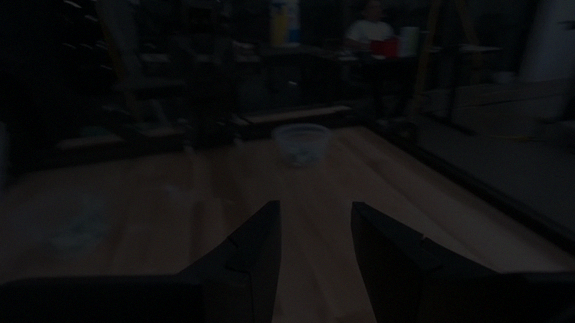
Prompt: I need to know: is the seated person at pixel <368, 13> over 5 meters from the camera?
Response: Nope

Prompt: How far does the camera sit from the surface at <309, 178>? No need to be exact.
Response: Approx. 0.5 meters

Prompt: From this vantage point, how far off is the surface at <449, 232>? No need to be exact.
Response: Approx. 0.4 meters

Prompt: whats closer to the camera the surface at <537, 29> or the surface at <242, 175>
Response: The surface at <242, 175>

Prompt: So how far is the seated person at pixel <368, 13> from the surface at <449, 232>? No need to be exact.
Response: Approx. 3.1 meters

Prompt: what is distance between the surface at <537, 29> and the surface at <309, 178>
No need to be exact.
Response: Approx. 4.9 meters

